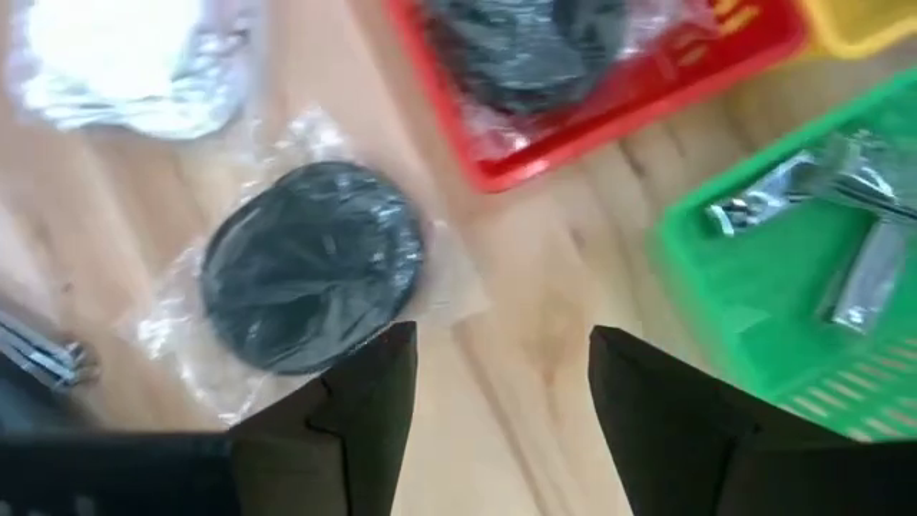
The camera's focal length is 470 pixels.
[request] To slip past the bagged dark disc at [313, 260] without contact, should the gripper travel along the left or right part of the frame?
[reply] right
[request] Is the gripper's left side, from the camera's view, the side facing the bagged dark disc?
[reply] yes
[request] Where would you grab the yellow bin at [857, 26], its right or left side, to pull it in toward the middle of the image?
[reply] left
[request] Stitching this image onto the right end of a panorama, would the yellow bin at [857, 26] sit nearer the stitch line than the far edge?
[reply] no
